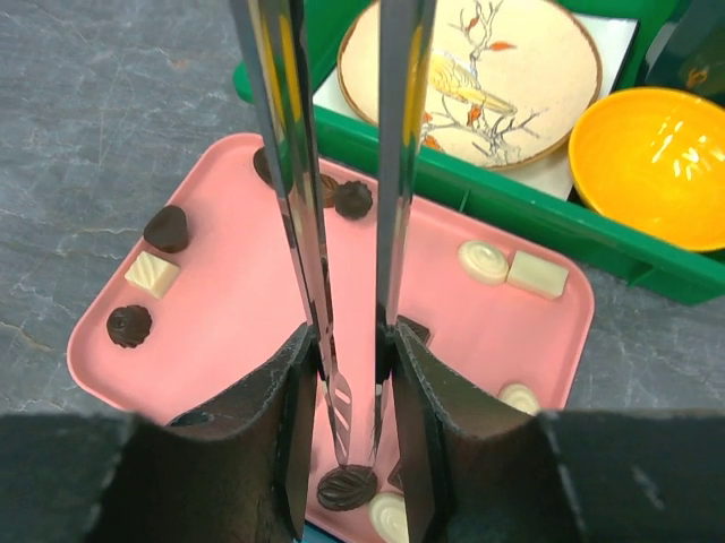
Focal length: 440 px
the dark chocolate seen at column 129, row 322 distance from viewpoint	29.1 cm
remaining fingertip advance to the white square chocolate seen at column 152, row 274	11.6 cm
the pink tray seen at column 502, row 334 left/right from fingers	right 9.7 cm
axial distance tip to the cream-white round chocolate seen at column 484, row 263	11.8 cm
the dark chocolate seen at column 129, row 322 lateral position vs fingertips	left 15.0 cm
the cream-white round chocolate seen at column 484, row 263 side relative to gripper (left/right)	right
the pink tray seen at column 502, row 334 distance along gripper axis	7.8 cm
